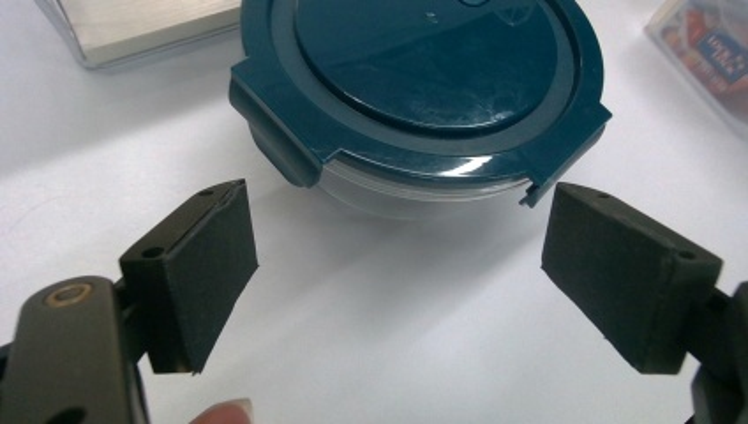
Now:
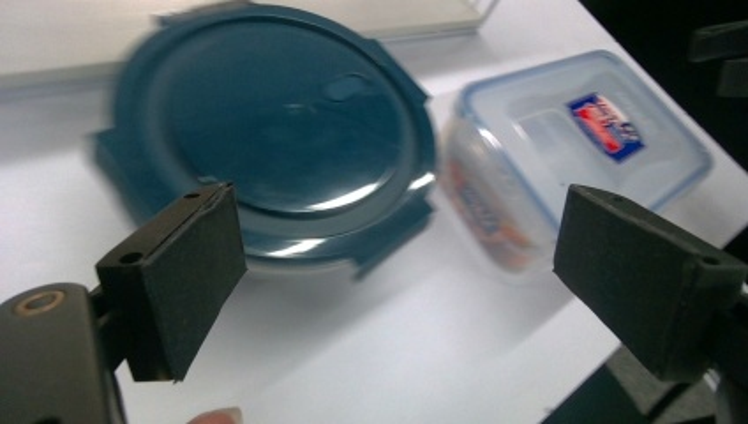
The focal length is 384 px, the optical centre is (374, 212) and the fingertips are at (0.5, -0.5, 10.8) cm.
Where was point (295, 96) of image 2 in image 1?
[432, 3]
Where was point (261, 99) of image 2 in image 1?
[394, 11]
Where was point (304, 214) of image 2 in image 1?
[464, 131]
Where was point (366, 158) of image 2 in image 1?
[520, 64]
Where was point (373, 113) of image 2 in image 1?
[516, 13]
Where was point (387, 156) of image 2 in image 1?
[543, 60]
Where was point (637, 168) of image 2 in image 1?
out of view
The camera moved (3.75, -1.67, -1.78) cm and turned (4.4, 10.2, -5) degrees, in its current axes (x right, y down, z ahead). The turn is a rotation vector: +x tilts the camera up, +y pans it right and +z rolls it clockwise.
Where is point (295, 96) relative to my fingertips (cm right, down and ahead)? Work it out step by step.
Match in image 1: (432, 3)
Lens distortion: small
Corrected for the turn = (432, 3) rotated by (-4.4, -10.2, 5) degrees = (378, 45)
Shift in x = 378 − 295 = 83 px
Pixels from centre = 378 − 374 = 4 px
Depth = (focal length × move right − pixels from centre × move ahead) / shift = (384 × 3.75 − 4 × (-1.78)) / 83 = (1440 − (-7.12)) / 83 = 1447.12 / 83 = 17.4 cm
Right of the camera = (x − centre x) × depth / focal length = (295 − 374) × 17.4 / 384 = -3.6 cm
Down from the camera = (y − centre y) × depth / focal length = (96 − 212) × 17.4 / 384 = -5.3 cm
Offset = (right, down, depth) − fingertips = (-3.6, -5.3, 17.4) − (0.5, -0.5, 10.8) = (-4.1, -4.8, 6.6) cm
If I closed now, would that point be between the fingertips? no
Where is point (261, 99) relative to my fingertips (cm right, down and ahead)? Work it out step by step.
Match in image 1: (394, 11)
Lens distortion: small
Corrected for the turn = (394, 11) rotated by (-4.4, -10.2, 5) degrees = (342, 46)
Shift in x = 342 − 261 = 81 px
Pixels from centre = 342 − 374 = -32 px
Depth = (focal length × move right − pixels from centre × move ahead) / shift = (384 × 3.75 − (-32) × (-1.78)) / 81 = (1440 − 56.96) / 81 = 1383.04 / 81 = 17.1 cm
Right of the camera = (x − centre x) × depth / focal length = (261 − 374) × 17.1 / 384 = -5.0 cm
Down from the camera = (y − centre y) × depth / focal length = (99 − 212) × 17.1 / 384 = -5.0 cm
Offset = (right, down, depth) − fingertips = (-5.0, -5.0, 17.1) − (0.5, -0.5, 10.8) = (-5.5, -4.5, 6.3) cm
If I closed now, would that point be between the fingertips? no
